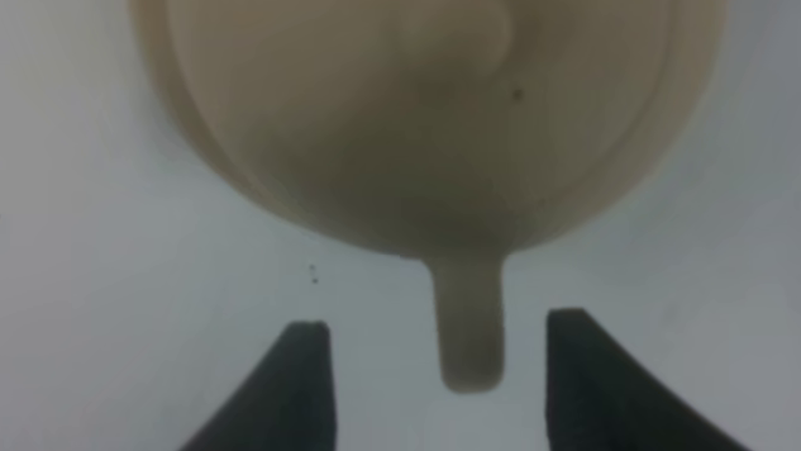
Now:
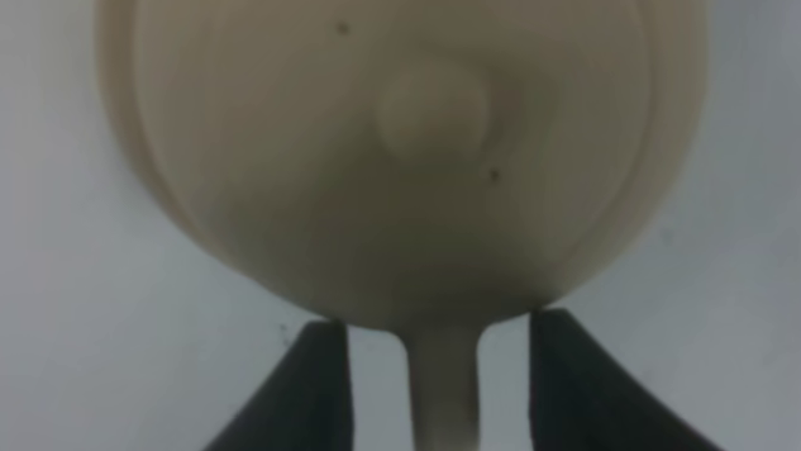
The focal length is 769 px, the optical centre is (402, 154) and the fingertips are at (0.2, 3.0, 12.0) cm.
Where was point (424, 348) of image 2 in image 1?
[446, 274]
